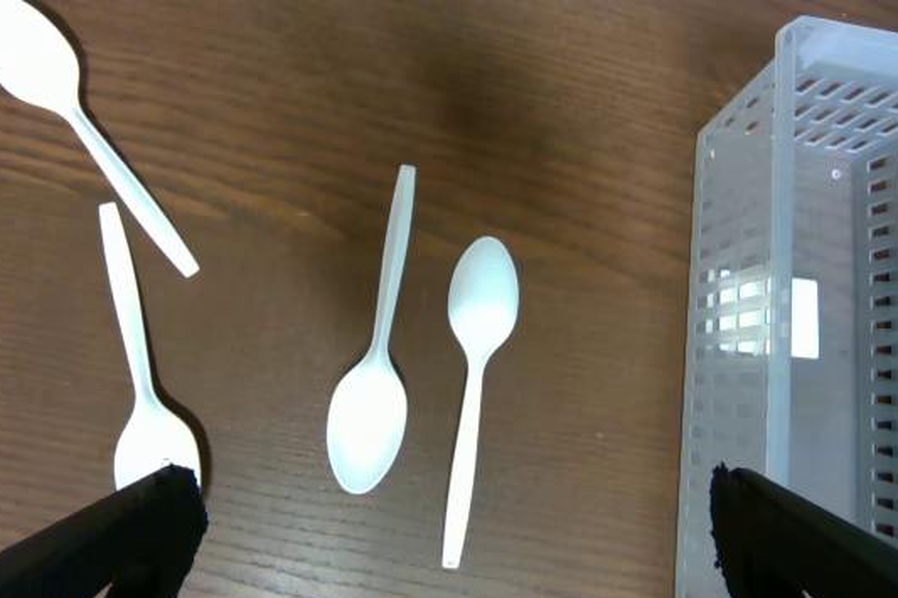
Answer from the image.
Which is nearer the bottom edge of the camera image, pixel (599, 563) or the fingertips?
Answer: Pixel (599, 563) is nearer the bottom of the camera image than the fingertips.
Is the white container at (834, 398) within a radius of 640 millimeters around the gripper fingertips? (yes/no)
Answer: yes
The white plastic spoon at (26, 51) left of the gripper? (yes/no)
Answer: yes
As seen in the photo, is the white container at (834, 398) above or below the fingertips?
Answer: The white container at (834, 398) appears above the fingertips in the photo.
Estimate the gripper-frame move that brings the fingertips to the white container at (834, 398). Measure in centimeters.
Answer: Go 21.9 centimeters to the right, 11.1 centimeters down and 18.3 centimeters forward.
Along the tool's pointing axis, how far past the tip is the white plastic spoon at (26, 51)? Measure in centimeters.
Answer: 23.2 centimeters along the approach axis.
